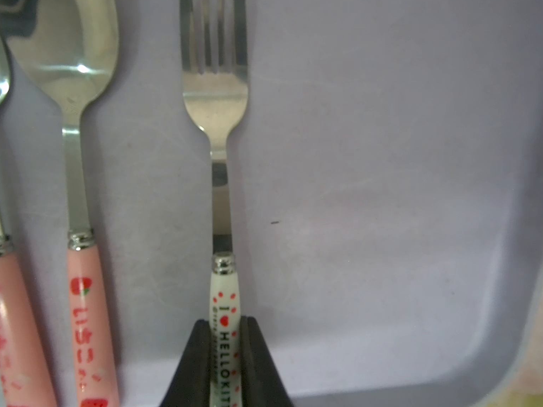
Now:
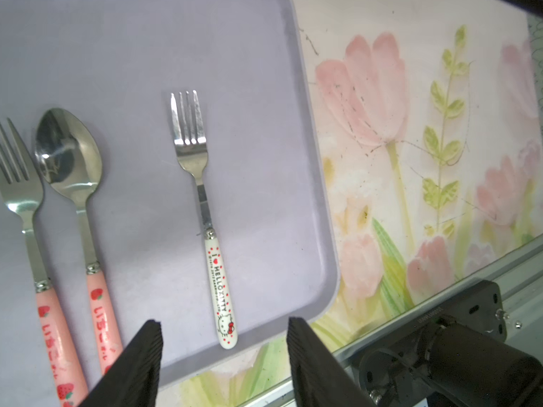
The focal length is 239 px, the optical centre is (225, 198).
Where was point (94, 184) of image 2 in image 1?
[98, 76]
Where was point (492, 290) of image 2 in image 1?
out of view
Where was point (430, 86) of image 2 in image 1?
out of view
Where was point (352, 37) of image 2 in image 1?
out of view
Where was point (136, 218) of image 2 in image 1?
[169, 167]
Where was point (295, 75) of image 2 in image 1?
out of view
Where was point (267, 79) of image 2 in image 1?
out of view
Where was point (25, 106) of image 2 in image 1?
out of view
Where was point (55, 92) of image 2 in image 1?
out of view
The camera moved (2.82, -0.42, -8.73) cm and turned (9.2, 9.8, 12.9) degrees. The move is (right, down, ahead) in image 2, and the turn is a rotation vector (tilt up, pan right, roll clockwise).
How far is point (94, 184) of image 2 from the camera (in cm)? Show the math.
Match in image 1: (98, 76)
Lens distortion: small, but non-square pixels can throw off triangulation
Depth ≈ 16.2 cm
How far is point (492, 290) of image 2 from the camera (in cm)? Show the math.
Match in image 1: out of view, so can't triangulate
Depth ≈ 26.1 cm
